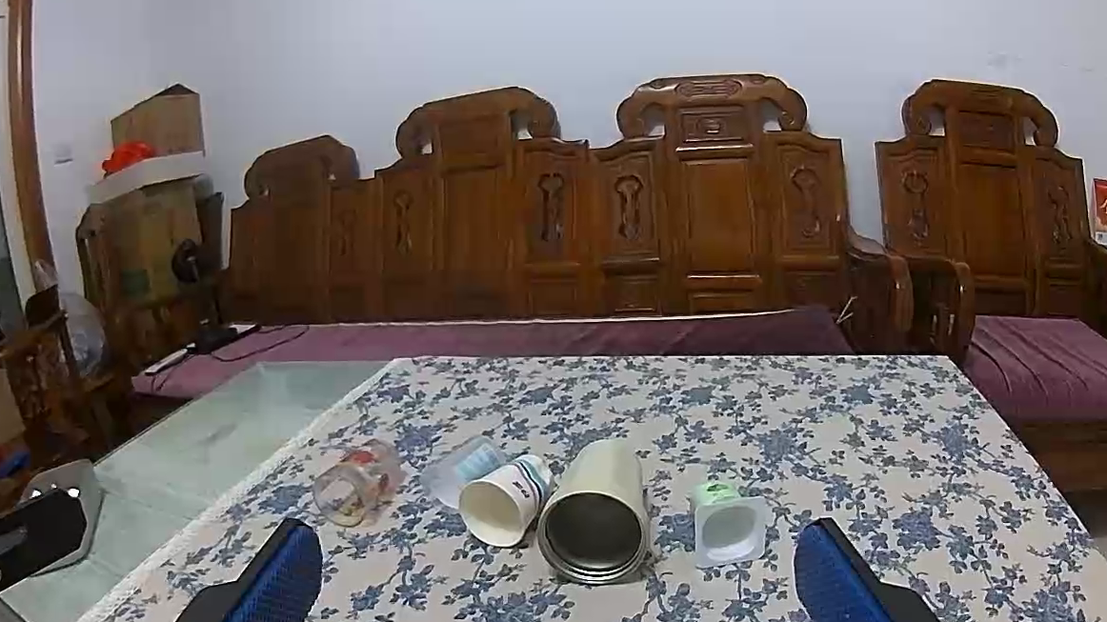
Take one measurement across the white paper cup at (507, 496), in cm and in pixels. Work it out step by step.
Real span ≈ 6.3 cm
Opposite edges: (494, 470), (525, 531)
Span in pixels = √((525 − 494)² + (531 − 470)²) = 68 px
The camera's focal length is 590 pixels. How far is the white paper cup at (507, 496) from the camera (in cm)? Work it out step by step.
Distance from the camera = focal length × real span / span in pixels = 590 × 6.3 / 68 = 54.7 cm
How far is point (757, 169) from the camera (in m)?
1.452
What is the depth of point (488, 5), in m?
1.539
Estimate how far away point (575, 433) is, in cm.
73.9
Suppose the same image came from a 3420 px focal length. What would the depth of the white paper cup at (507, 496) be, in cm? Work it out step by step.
Distance from the camera = focal length × real span / span in pixels = 3420 × 6.3 / 68 = 316.9 cm
